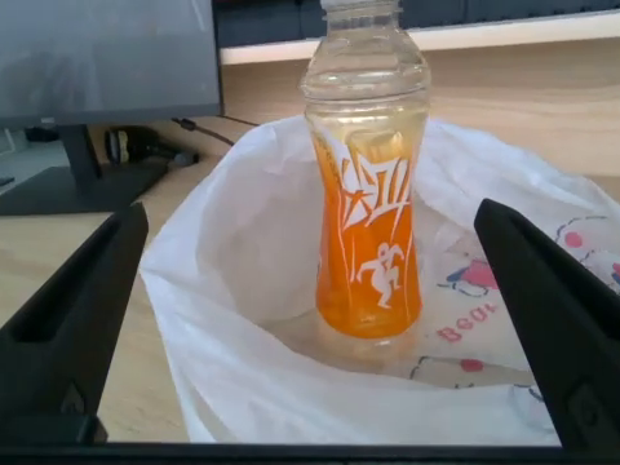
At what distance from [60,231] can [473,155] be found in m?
0.47

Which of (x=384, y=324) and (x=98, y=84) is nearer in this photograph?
(x=384, y=324)

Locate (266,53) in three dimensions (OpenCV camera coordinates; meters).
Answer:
(-0.052, -0.213, 0.498)

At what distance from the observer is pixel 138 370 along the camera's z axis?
0.28 metres

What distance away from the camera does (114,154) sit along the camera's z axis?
715mm

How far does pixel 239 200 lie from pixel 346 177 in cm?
8.5

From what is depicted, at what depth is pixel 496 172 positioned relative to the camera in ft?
1.14

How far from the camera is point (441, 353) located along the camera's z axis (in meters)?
0.27

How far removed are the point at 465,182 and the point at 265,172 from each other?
176mm

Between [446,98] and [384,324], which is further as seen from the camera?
[446,98]

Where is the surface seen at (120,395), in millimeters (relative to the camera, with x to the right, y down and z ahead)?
(-121, 105, 260)

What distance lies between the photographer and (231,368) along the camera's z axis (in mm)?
180

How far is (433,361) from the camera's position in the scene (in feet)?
0.88

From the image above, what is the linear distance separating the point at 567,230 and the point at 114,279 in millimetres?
319

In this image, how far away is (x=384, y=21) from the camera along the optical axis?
0.650 ft

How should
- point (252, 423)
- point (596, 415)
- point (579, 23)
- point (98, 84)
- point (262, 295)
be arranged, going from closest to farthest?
point (596, 415) < point (252, 423) < point (262, 295) < point (579, 23) < point (98, 84)

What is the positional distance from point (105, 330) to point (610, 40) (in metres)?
0.57

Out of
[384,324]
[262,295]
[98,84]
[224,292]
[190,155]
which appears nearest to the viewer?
[224,292]

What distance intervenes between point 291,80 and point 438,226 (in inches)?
13.45

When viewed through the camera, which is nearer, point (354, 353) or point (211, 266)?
point (211, 266)

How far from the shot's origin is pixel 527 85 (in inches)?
19.94

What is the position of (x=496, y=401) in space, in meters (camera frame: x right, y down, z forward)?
(0.089, 0.081, 0.207)

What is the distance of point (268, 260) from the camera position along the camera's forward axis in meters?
0.31
